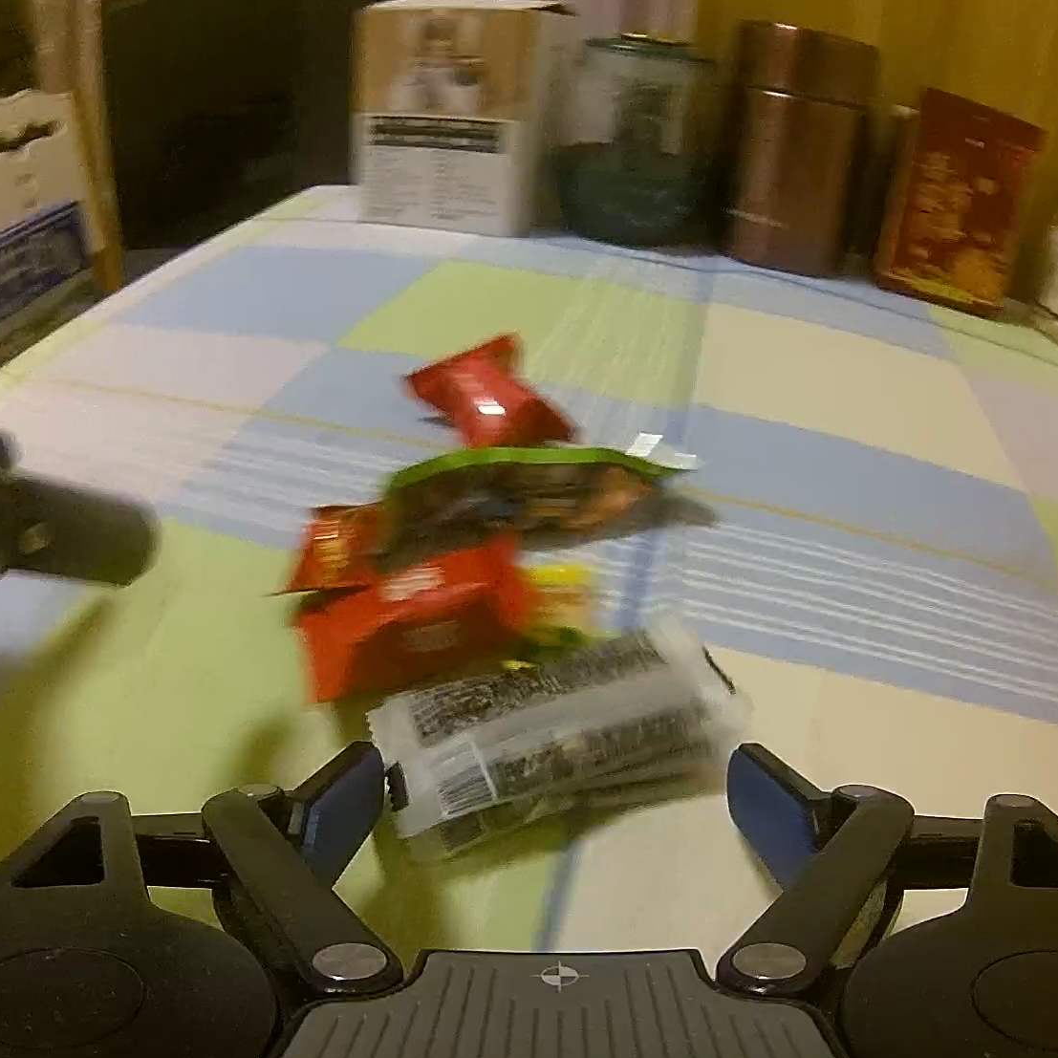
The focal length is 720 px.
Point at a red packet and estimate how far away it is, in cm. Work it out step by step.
Location: (451, 610)
Edges: (310, 659), (528, 584)
Span in the image = √((528 - 310)² + (659 - 584)²) = 231 px
Physical span ≈ 6.0 cm
Distance = focal length · physical span / span in the image = 720 · 6.0 / 231 = 18.7 cm
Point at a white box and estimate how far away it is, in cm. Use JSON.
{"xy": [456, 84], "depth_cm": 41.3}
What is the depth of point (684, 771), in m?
0.171
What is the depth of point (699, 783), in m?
0.170
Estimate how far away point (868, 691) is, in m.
0.194
